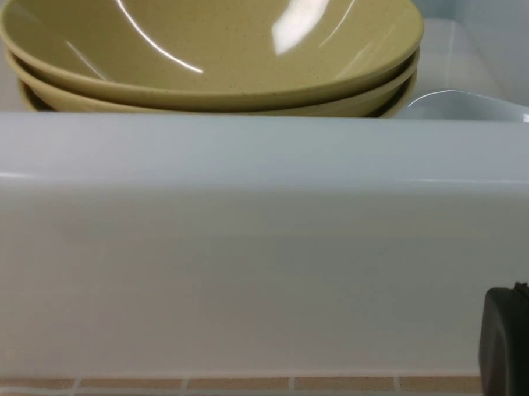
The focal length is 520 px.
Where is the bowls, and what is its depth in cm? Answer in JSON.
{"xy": [209, 40], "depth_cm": 36.7}
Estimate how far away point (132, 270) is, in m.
0.173
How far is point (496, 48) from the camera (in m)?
0.495
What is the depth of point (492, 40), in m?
0.505
